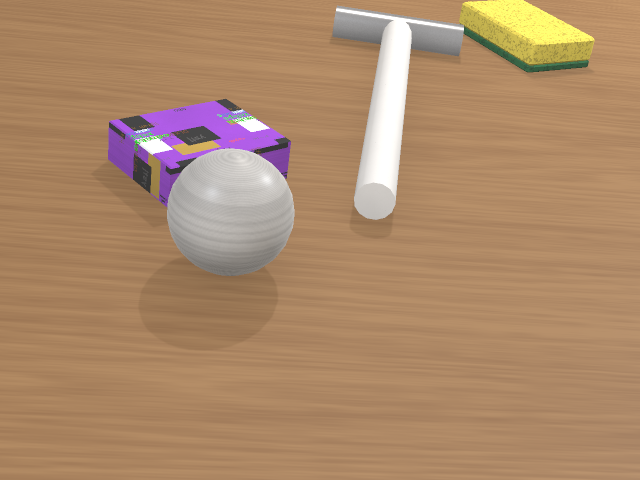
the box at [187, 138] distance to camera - 63.7 cm
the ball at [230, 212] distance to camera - 51.9 cm
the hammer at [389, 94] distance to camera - 74.4 cm
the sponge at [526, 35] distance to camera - 89.3 cm
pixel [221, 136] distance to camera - 64.5 cm
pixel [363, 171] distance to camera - 64.2 cm
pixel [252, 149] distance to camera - 63.6 cm
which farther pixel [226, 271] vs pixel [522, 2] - pixel [522, 2]
